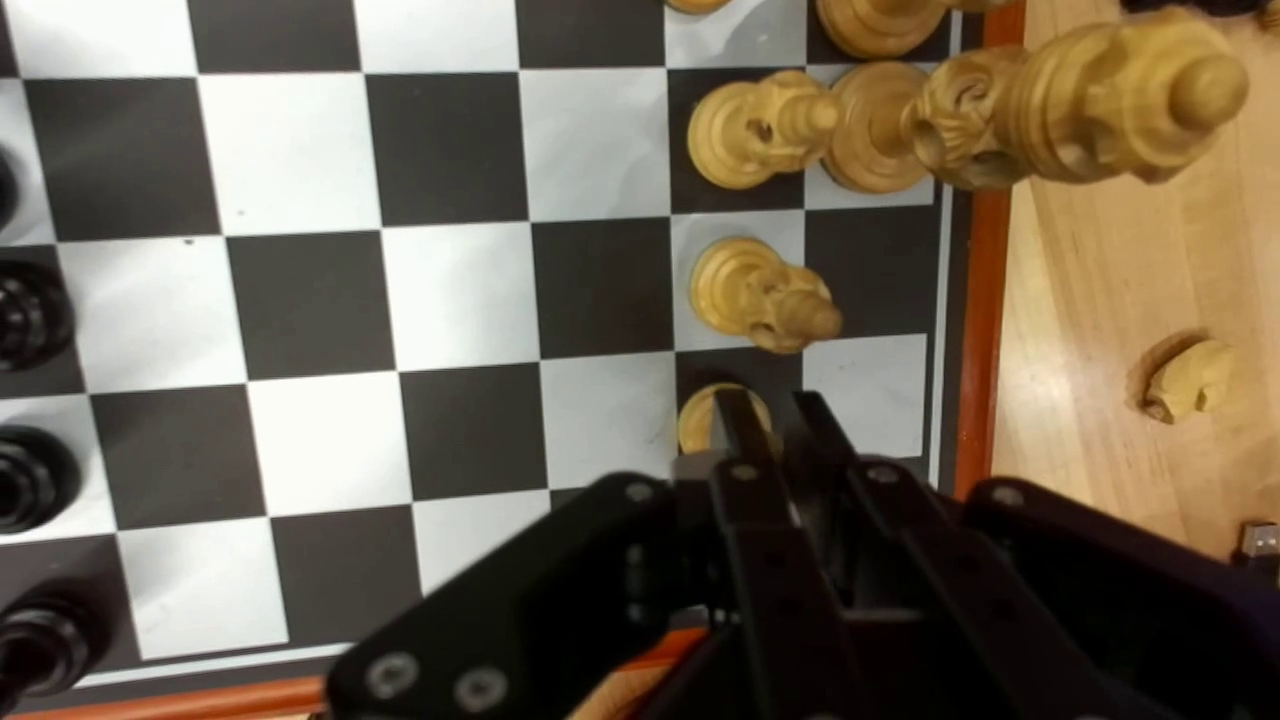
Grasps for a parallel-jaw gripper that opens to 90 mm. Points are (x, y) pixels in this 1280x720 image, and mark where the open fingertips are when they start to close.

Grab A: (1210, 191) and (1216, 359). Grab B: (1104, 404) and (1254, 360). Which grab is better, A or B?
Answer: B

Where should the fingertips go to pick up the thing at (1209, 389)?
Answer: [[1121, 378], [1238, 382]]

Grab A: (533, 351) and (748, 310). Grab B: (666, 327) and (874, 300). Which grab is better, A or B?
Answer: B

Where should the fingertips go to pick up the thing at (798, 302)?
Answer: [[725, 360], [818, 244]]

